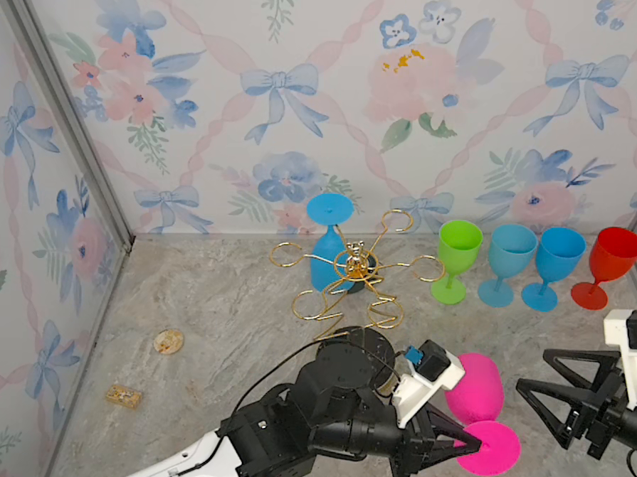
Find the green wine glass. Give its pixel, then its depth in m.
(460, 243), 1.006 m
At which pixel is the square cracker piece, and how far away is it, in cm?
(131, 399), 95.9 cm
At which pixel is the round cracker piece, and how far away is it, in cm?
(167, 342), 104.5 cm
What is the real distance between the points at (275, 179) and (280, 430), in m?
0.73
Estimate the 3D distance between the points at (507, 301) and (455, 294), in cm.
11.0
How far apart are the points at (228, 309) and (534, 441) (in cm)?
64.4
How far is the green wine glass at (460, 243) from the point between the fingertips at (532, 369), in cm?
44.9
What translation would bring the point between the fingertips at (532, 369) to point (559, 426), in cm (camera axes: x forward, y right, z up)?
-5.1, 1.0, -5.2
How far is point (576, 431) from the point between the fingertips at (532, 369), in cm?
9.2
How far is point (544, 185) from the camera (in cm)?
115.8
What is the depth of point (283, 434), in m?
0.54
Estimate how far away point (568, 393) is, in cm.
52.2
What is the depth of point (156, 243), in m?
1.23
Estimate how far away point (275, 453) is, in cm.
51.8
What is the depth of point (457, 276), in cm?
116.3
